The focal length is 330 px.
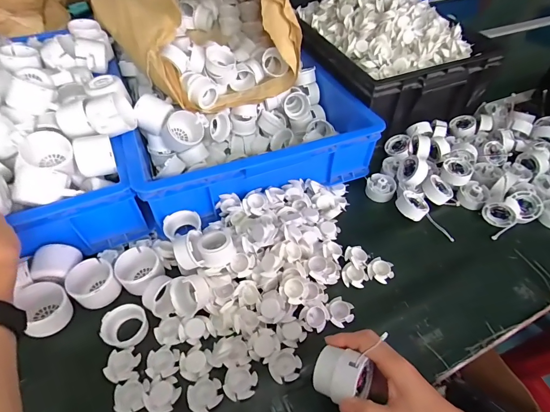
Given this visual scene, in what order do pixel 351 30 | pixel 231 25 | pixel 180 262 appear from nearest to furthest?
pixel 180 262 < pixel 351 30 < pixel 231 25

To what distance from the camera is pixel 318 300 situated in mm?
464

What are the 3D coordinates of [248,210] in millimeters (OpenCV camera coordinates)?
(-40, 7, 532)

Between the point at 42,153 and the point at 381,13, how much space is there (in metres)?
0.653

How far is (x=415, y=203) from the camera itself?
55.8 cm

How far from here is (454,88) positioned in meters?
0.662

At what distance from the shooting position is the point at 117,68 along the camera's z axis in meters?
0.711

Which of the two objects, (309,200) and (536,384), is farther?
(536,384)

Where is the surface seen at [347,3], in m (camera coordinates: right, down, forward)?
(0.157, -0.434, 0.701)

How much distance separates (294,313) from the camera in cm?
46.2

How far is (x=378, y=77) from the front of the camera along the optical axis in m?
0.623

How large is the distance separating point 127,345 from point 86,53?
515 mm

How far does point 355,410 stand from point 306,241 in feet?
0.824

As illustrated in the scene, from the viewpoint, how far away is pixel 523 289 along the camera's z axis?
0.481 meters

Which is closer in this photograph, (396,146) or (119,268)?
(119,268)

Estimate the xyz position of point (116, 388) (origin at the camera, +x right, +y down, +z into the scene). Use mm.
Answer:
(-190, 221, 419)

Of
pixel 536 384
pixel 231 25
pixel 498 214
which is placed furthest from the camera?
pixel 536 384

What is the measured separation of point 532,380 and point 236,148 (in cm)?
104.9

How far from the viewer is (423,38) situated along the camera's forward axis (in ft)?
2.082

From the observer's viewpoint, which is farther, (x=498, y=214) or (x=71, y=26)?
(x=71, y=26)

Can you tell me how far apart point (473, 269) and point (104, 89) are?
67.9 centimetres

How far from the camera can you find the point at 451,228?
0.551 m

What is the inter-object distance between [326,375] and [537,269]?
0.414 metres
